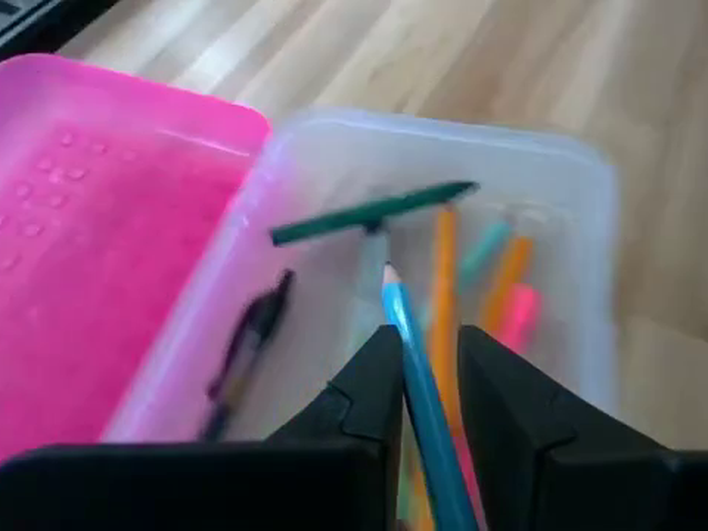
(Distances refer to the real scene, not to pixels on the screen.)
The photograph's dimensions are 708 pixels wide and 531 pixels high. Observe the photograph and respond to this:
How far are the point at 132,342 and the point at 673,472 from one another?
0.200 metres

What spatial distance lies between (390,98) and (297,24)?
0.096 metres

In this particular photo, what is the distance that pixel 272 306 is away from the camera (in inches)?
7.58

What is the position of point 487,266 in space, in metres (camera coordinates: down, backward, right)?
(0.000, -0.190, 0.054)

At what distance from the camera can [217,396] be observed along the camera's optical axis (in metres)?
0.181

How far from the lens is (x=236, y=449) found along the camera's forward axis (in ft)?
0.119

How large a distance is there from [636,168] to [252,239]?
6.84 inches

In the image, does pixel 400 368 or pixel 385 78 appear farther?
pixel 385 78

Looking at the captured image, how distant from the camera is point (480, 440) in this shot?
8.2 centimetres

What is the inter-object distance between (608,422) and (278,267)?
6.35 inches

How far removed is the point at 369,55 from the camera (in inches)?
10.97

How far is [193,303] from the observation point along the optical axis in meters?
0.184

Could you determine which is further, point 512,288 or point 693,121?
point 693,121

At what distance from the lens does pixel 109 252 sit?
22.5 cm

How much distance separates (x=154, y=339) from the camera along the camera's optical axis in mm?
197

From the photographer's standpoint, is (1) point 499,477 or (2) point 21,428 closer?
(1) point 499,477

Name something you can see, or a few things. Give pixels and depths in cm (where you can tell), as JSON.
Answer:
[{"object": "clear supply box", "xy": [568, 193]}, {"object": "blue pencil", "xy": [413, 370], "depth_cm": 8.9}]

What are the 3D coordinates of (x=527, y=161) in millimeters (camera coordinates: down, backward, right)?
(-43, -194, 72)
